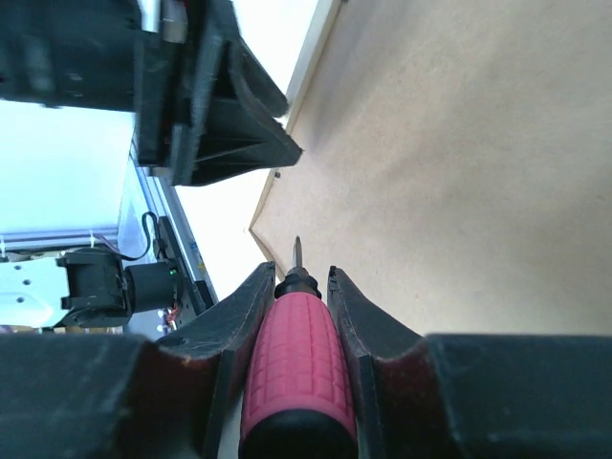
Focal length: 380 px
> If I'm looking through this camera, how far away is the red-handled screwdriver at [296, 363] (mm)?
roughly 77 mm
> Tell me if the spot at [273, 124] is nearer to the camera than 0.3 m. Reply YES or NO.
YES
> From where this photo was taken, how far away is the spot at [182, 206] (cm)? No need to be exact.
roughly 51 cm
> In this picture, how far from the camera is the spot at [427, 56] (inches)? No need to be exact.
roughly 7 in
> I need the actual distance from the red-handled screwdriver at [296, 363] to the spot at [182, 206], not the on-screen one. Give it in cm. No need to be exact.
roughly 47 cm
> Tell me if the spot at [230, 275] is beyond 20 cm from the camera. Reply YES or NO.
YES
